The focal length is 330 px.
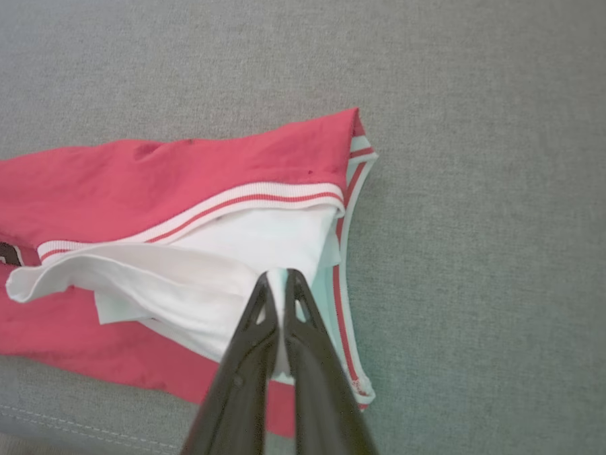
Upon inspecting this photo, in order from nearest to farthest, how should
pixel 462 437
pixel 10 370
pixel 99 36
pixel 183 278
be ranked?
pixel 183 278, pixel 462 437, pixel 10 370, pixel 99 36

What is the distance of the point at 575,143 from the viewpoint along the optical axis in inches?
8.25

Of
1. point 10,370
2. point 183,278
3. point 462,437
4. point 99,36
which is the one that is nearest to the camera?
point 183,278

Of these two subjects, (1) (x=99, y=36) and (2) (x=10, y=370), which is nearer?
(2) (x=10, y=370)

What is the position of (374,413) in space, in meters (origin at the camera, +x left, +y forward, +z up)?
(-0.038, 0.172, -0.098)

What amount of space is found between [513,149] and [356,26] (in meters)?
0.138

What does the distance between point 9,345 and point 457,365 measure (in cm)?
26.1

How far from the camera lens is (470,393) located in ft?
0.561

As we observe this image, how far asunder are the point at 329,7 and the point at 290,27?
0.115 ft

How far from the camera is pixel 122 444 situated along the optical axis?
0.631 feet

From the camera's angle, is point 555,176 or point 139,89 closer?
point 555,176

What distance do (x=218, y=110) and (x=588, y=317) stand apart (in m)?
0.249

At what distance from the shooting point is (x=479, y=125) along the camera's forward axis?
0.217 meters

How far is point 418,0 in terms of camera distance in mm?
260

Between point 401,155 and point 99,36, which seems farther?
point 99,36

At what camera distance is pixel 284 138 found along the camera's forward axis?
0.582 ft

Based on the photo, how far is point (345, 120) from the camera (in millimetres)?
179

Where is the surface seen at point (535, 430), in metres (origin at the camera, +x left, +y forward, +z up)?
(-0.115, 0.163, -0.100)

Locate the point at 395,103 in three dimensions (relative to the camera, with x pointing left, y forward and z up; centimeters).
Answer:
(-5.9, 22.5, 7.9)

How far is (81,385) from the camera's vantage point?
0.635ft

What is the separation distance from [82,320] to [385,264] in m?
0.183

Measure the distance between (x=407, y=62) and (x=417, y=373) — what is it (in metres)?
0.198

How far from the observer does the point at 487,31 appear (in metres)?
0.245
